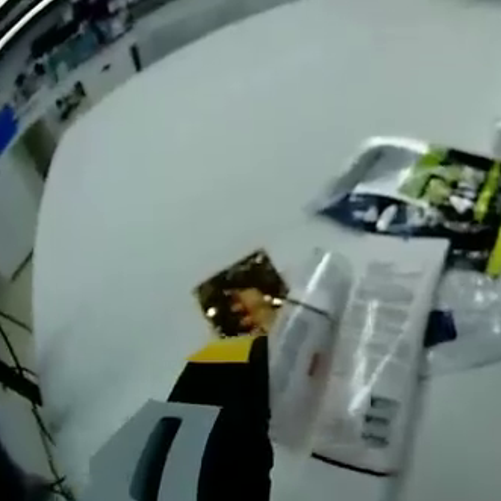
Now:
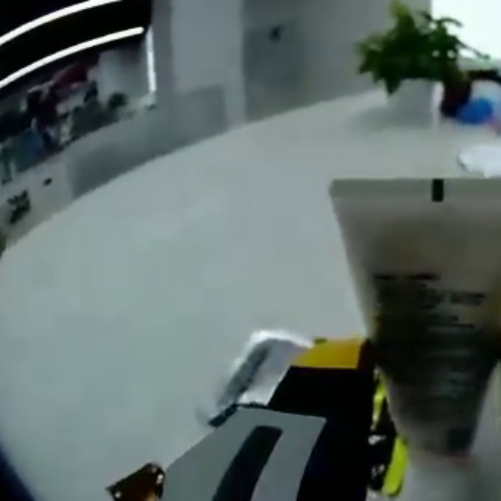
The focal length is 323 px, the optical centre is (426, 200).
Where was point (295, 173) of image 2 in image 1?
[391, 28]
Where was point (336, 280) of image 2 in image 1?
[443, 106]
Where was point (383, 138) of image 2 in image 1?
[473, 9]
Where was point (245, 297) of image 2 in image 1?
[356, 115]
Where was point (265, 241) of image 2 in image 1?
[370, 75]
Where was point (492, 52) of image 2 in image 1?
out of view
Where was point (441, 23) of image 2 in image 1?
out of view
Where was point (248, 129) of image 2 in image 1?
out of view
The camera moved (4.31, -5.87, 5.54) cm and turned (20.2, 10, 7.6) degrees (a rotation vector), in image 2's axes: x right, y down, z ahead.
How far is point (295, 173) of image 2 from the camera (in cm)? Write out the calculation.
Same point in image 1: (391, 28)
Lens distortion: too large to triangulate
Estimated depth ~ 59.0 cm
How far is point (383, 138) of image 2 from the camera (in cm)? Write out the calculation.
Same point in image 1: (473, 9)
Lens distortion: too large to triangulate
Estimated depth ~ 79.9 cm
